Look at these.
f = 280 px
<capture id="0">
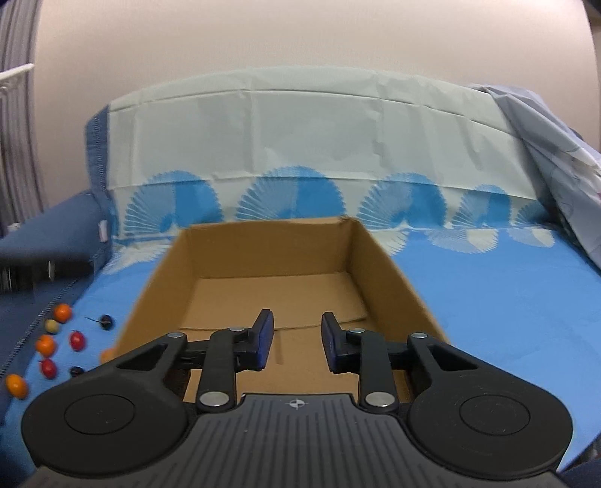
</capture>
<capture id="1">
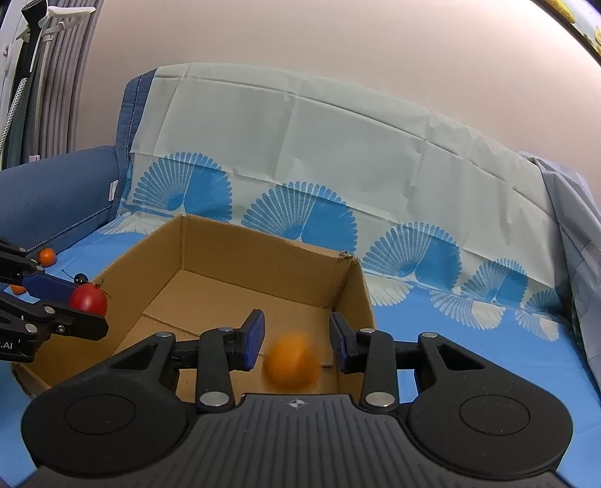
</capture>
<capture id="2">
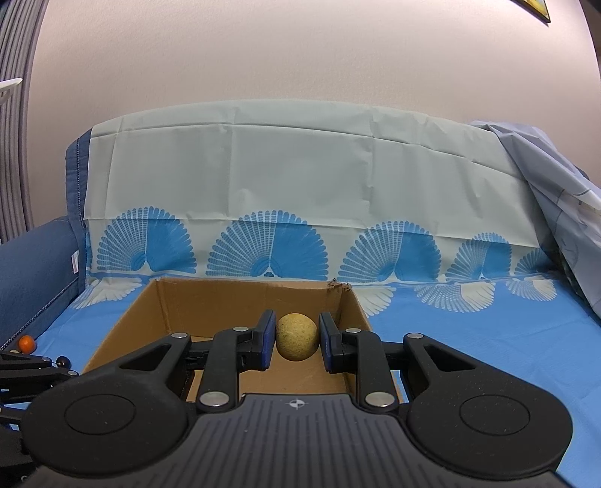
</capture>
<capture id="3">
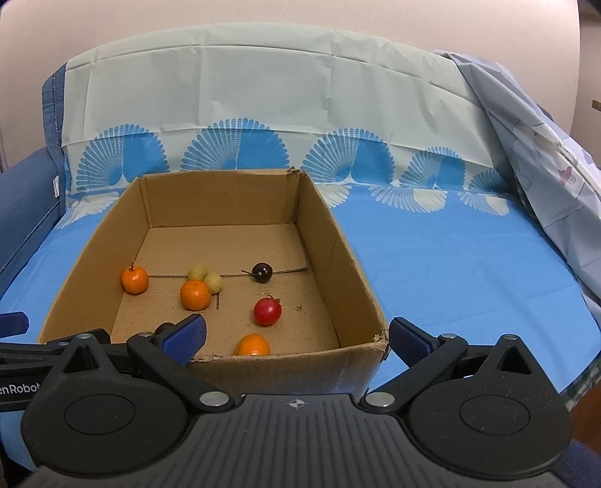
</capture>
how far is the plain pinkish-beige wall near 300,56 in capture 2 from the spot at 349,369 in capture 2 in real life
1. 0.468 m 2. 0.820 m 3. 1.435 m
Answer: 2.
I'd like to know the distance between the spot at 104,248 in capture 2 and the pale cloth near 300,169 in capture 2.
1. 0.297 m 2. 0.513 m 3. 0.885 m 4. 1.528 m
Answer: 2.
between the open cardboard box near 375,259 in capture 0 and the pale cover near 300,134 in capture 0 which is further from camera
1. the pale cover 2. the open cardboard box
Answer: 1.
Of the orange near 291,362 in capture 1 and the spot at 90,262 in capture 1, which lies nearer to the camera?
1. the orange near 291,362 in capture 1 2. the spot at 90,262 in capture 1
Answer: 1.
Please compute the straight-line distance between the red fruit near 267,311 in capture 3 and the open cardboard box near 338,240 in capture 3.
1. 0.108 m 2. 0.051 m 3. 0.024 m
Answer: 1.
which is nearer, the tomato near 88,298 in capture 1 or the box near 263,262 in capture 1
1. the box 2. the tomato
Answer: 2.
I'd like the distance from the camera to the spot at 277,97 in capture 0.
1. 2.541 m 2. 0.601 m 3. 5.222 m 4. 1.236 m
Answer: 2.
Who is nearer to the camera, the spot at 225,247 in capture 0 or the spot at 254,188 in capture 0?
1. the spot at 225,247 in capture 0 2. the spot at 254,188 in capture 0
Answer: 1.
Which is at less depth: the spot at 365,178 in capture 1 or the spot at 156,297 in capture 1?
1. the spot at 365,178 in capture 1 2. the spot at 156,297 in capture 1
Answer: 2.
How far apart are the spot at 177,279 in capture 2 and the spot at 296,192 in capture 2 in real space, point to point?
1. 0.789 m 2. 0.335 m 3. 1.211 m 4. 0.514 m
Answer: 2.
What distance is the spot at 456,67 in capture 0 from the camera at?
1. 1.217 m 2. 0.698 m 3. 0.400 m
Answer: 2.
